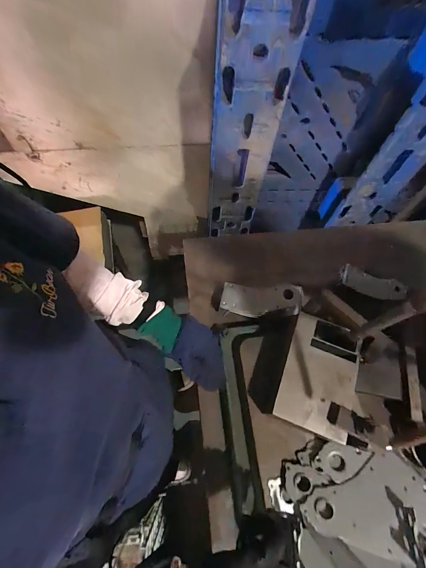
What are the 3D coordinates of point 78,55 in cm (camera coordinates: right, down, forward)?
(-29.4, -49.8, 60.1)

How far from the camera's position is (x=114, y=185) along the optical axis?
3.129ft

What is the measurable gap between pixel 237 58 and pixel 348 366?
57.1 cm

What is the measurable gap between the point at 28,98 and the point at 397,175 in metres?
0.979

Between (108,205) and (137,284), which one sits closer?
(137,284)

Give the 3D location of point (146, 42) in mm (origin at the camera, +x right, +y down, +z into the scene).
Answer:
(-141, -509, 581)

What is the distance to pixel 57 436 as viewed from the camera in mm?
212

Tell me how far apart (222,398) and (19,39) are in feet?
2.676

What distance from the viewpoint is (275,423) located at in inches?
19.74

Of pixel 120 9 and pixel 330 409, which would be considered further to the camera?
pixel 120 9

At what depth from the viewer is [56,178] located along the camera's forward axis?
0.876 metres

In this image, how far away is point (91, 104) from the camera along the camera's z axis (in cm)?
69.9

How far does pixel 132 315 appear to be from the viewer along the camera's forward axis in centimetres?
44.1

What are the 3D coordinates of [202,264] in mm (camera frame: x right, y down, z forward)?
(-28, -49, 698)

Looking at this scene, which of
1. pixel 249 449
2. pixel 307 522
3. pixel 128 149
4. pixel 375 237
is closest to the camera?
pixel 307 522

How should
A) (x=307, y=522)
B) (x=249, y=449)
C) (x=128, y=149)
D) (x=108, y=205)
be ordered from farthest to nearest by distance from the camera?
(x=108, y=205) > (x=128, y=149) > (x=249, y=449) > (x=307, y=522)

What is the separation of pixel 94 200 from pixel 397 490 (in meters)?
1.097

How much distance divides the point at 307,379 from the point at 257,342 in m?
0.127

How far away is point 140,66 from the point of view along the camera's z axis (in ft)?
2.054

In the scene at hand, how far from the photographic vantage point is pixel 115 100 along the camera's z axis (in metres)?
0.699

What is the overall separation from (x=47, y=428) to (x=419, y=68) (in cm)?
93.9

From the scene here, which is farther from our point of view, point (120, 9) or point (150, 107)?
point (150, 107)

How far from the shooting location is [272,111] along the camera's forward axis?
584 mm
